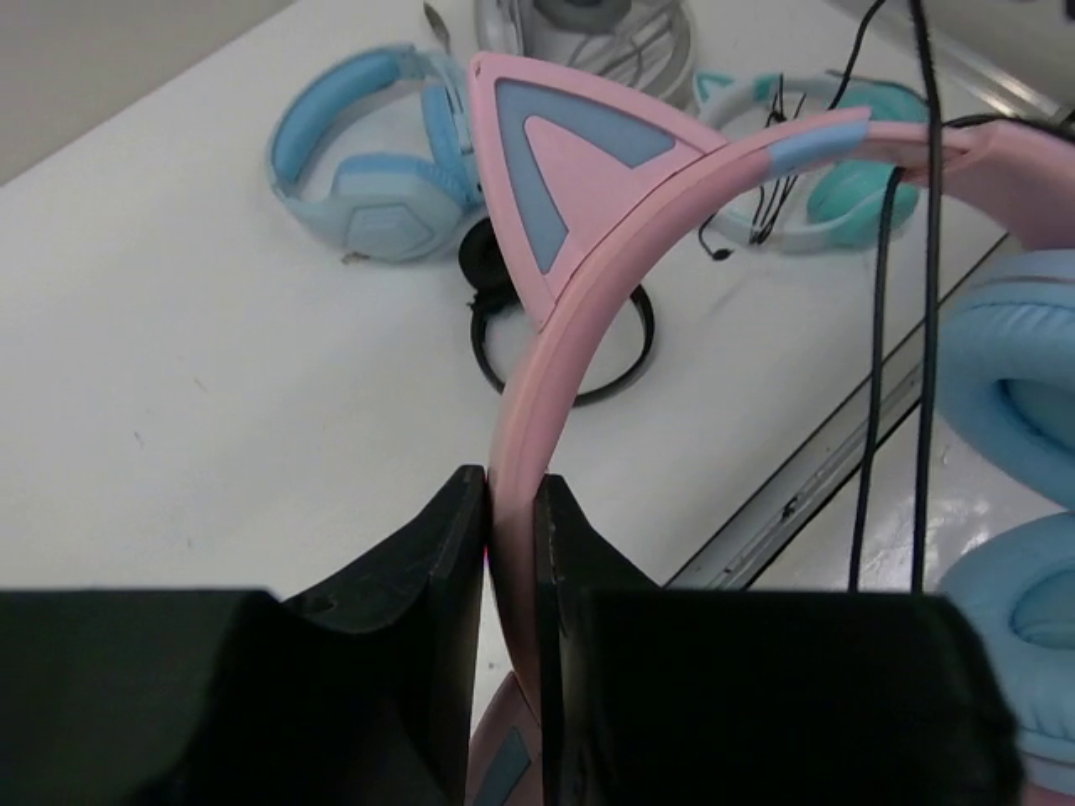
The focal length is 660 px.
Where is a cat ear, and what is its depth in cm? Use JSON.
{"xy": [573, 146], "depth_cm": 12.0}
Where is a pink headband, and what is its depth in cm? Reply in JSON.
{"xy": [598, 175], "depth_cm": 12.0}
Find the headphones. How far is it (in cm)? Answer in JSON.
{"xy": [393, 205], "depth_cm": 50.7}
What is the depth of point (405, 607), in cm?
7.2
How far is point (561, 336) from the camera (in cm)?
11.7
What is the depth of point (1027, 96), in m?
0.641
